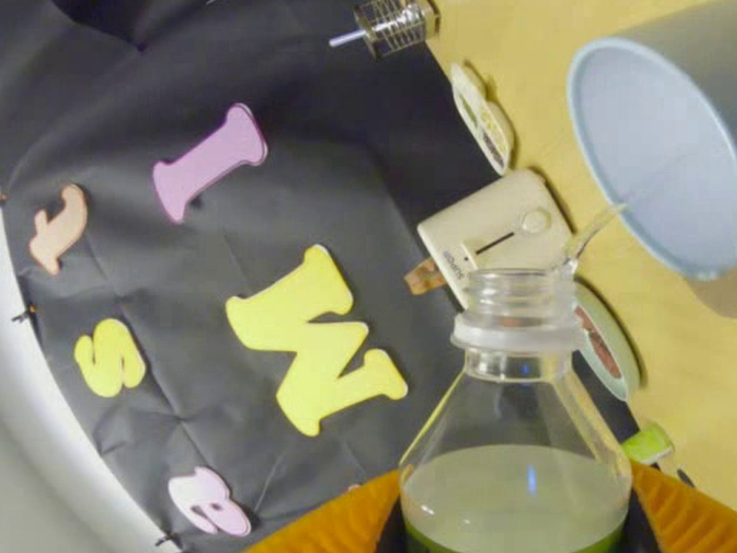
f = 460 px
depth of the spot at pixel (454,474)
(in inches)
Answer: About 3.9 inches
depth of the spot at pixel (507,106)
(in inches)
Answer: About 19.0 inches
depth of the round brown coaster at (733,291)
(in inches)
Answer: About 8.8 inches
